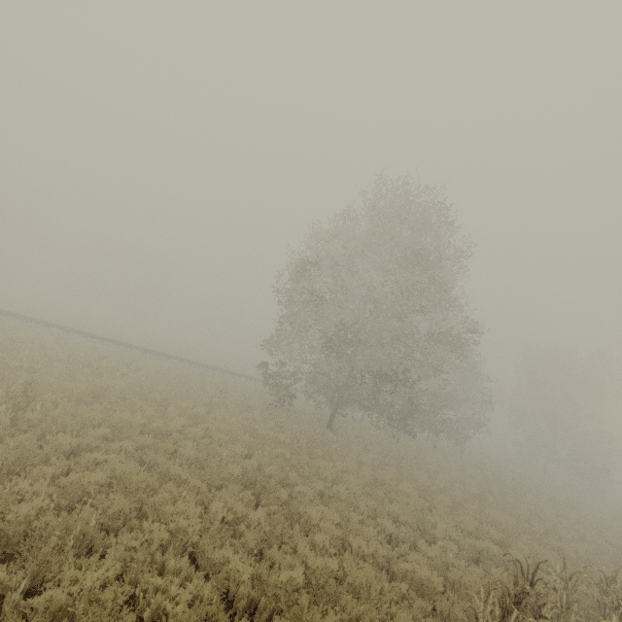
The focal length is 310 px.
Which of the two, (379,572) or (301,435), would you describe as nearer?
(379,572)

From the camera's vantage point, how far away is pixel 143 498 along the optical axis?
690cm

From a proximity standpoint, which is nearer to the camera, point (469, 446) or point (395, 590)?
point (395, 590)

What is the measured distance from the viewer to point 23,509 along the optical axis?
16.3 ft

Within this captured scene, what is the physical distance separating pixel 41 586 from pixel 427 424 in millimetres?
25391

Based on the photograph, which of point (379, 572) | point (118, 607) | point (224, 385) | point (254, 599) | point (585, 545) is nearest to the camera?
point (118, 607)

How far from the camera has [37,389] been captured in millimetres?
10539

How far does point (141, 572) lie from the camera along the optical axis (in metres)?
4.93

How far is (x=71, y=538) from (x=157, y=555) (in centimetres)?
138

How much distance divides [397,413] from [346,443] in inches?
166

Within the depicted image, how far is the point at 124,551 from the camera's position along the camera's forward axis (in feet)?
17.9

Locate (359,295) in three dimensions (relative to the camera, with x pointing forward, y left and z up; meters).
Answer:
(24.80, -3.84, 1.20)

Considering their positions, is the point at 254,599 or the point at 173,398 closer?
the point at 254,599

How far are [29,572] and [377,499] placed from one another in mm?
9504

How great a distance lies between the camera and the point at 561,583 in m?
7.45

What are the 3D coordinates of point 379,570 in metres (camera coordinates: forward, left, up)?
(7.43, -1.64, -6.21)

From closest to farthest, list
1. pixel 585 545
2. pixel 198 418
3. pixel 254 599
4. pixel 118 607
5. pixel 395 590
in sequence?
pixel 118 607, pixel 254 599, pixel 395 590, pixel 198 418, pixel 585 545

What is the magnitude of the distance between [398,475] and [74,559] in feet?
46.2
